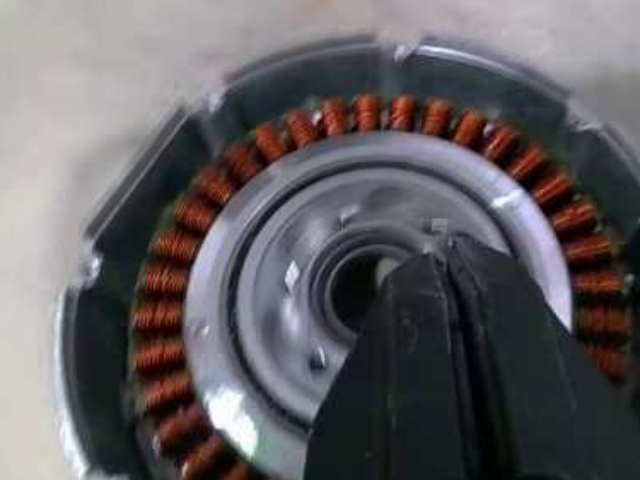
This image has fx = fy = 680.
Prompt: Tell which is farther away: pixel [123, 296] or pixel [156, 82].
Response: pixel [156, 82]

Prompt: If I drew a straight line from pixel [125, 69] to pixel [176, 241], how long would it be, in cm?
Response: 5.9

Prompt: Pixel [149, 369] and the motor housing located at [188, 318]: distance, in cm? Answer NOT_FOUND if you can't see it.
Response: 0.9

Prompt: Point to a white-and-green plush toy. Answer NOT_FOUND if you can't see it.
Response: NOT_FOUND

